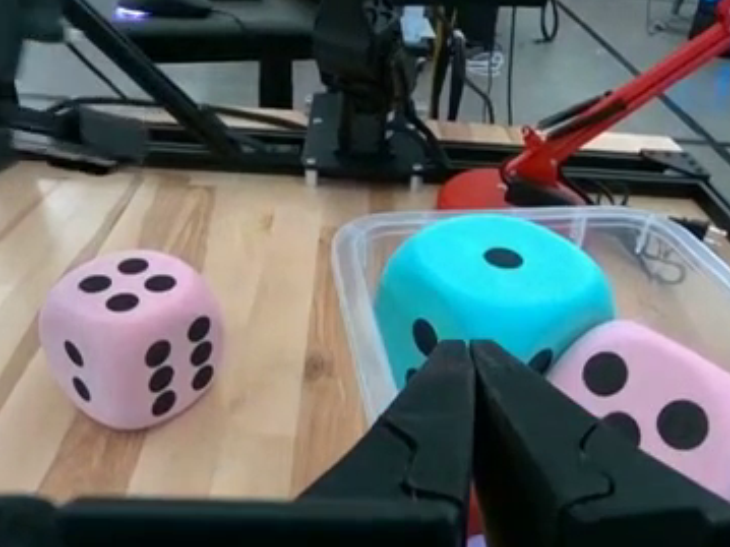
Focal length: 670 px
With the gripper fingers opening to 7 cm, is the pink die at [131, 322] narrow enough to fit between them?
=> no
Across the image, toward the pink die at [131, 322], which way does the cyan die at [489, 279] need to go? Left or right?
=> left
